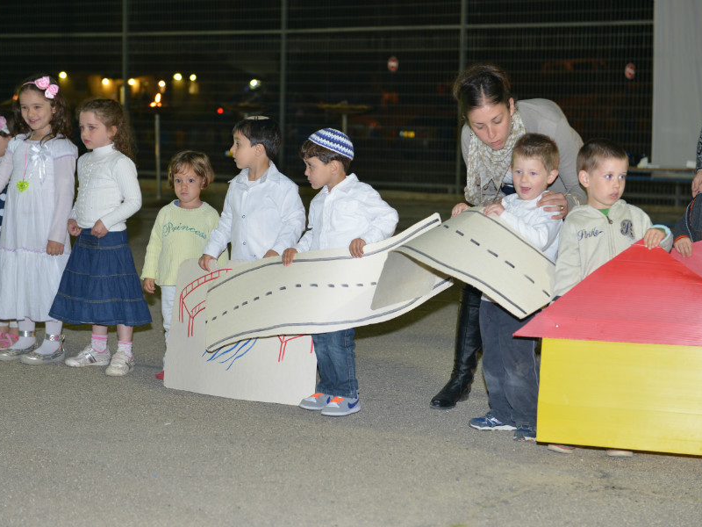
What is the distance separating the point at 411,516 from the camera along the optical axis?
9.25 feet

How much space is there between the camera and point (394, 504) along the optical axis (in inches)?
115

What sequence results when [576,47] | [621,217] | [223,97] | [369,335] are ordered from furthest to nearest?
[223,97] > [576,47] > [369,335] > [621,217]

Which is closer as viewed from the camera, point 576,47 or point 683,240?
point 683,240

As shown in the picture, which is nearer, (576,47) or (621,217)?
(621,217)

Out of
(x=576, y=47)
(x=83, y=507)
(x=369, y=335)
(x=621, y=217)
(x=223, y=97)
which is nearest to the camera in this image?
(x=83, y=507)

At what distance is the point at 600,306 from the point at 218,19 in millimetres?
11994

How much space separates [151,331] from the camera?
5560mm

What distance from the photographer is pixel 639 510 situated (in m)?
2.89

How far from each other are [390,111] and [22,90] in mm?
8788

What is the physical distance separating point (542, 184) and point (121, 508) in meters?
2.02

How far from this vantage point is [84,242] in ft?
15.1

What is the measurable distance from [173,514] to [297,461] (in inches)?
24.2

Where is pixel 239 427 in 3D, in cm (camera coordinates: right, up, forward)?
(-48, -70, 371)

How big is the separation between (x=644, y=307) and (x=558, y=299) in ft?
1.00

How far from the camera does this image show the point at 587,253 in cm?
339

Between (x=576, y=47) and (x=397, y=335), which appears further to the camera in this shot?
(x=576, y=47)

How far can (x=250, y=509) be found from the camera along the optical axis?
113 inches

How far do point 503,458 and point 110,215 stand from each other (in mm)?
2398

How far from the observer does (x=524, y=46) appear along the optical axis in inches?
479

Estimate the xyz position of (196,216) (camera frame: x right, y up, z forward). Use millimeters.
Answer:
(-808, 246, 4543)

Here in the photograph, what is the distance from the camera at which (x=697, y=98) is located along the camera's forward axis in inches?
361

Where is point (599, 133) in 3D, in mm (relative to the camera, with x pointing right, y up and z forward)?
(3401, 1770, 11869)
